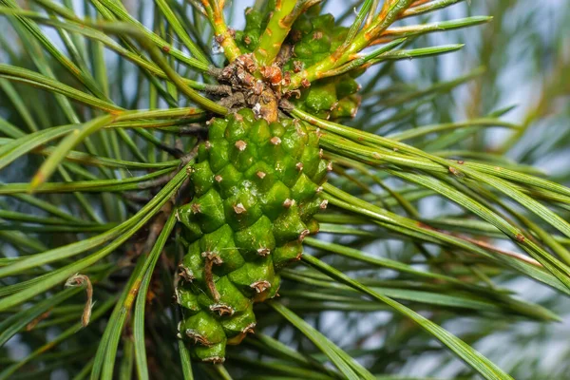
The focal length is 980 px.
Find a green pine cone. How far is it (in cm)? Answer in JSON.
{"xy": [243, 224], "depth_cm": 16.8}
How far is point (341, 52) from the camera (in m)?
0.176
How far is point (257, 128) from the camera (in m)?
0.166
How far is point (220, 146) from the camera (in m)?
0.168
